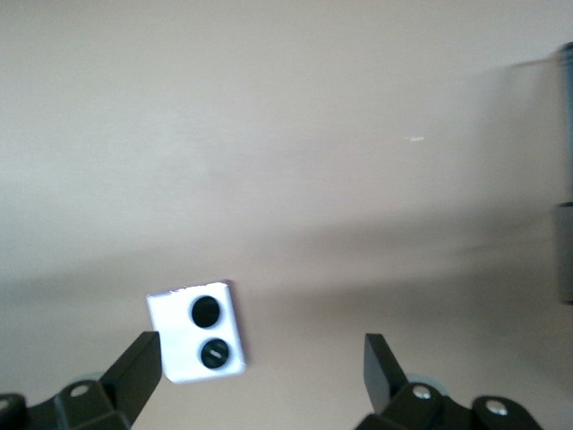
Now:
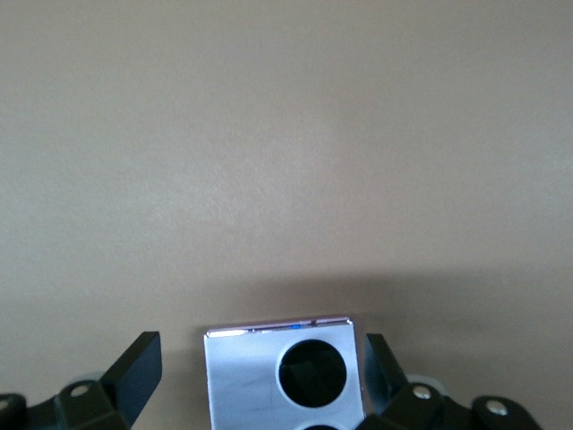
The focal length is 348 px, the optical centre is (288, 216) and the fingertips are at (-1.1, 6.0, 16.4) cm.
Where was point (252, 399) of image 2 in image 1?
[179, 332]
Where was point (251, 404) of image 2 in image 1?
[179, 335]
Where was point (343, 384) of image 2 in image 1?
[223, 318]
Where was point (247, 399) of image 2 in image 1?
[177, 333]
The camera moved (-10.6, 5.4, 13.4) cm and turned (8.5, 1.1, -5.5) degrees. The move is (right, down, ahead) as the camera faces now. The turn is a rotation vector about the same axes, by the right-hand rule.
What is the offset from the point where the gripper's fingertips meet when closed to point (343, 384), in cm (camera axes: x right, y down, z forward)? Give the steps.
Match in image 1: (223, 318)
Lens distortion: small
With the camera's turn undone = (223, 318) rotated by (-8.5, -1.1, 5.5) degrees = (200, 370)
Disparity in x = 200 - 343 = -143 px
Pixels from centre = 200 - 288 = -88 px
Depth = (focal length × move right - pixels from centre × move ahead) / disparity = (348 × (-10.6) - (-88) × 13.4) / (-143) = (-3688.8 - (-1179.2)) / (-143) = -2509.6 / (-143) = 17.5 cm
Right of the camera = (x - centre x) × depth / focal length = (343 - 288) × 17.5 / 348 = 2.8 cm
Down from the camera = (y - centre y) × depth / focal length = (384 - 216) × 17.5 / 348 = 8.4 cm
From the fingertips = (right, down, depth) - fingertips = (2.8, 8.4, 17.5) - (-1.1, 6.0, 16.4) = (3.9, 2.4, 1.1) cm
Between the fingers? no
